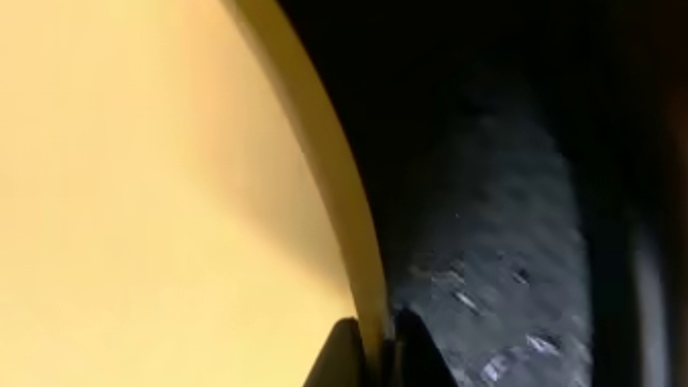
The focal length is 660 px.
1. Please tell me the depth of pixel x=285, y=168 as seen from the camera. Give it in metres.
Around 0.108 metres.
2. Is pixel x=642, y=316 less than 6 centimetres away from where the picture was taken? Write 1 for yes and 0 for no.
0
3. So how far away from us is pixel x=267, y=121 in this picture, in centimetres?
Somewhere near 10.8 centimetres.
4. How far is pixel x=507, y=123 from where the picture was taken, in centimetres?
I'd say 14.4 centimetres.
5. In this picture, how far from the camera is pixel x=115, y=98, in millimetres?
121 millimetres from the camera.
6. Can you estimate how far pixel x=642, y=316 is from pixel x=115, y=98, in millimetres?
Roughly 119 millimetres in a straight line.
